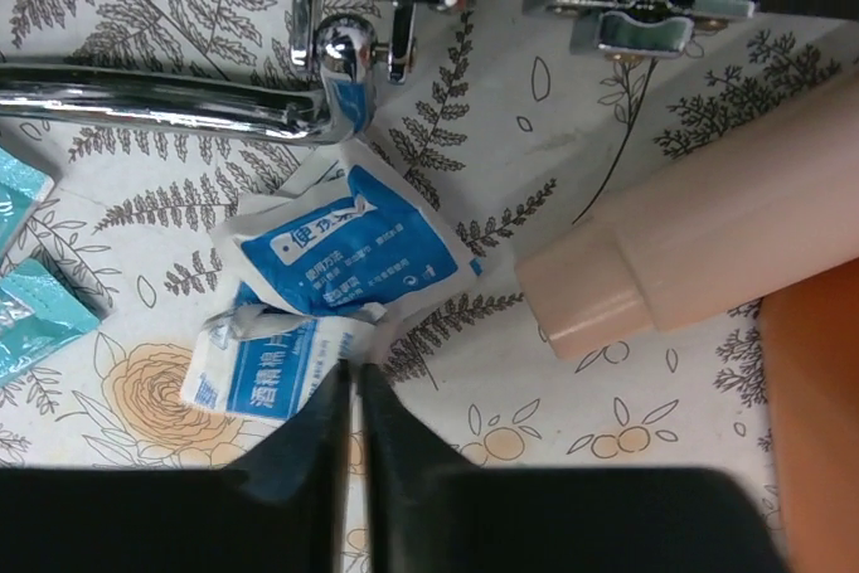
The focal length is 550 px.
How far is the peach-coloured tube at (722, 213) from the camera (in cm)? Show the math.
Physical size ≈ 3.0 cm
Edge pixels: (694, 154), (762, 294)
Size in pixels = √((762 - 694)² + (294 - 154)²) = 156 px
Distance from the camera = focal length × physical size / size in pixels = 550 × 3.0 / 156 = 10.6 cm
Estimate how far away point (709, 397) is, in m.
0.148
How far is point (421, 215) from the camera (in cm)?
12.0
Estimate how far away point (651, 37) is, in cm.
7.8
